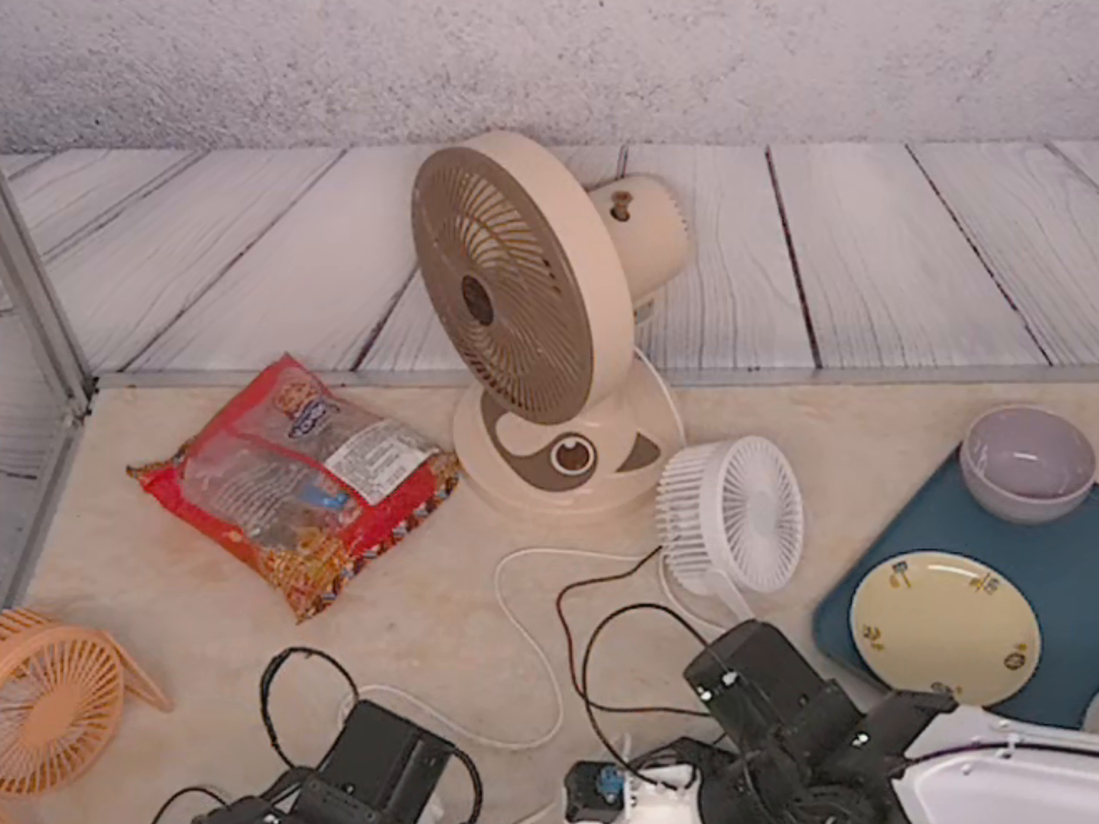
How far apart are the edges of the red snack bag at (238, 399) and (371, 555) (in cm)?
21.8
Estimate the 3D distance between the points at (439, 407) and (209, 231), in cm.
26.3
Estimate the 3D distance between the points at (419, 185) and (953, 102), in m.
0.448
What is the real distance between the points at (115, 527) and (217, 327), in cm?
22.5
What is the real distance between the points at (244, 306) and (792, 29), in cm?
56.8
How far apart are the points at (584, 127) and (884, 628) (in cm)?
48.8
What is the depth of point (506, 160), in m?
0.928
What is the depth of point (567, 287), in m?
0.909
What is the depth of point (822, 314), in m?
1.220
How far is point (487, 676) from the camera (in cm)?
102.4
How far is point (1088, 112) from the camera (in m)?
1.057
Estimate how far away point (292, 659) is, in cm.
71.8
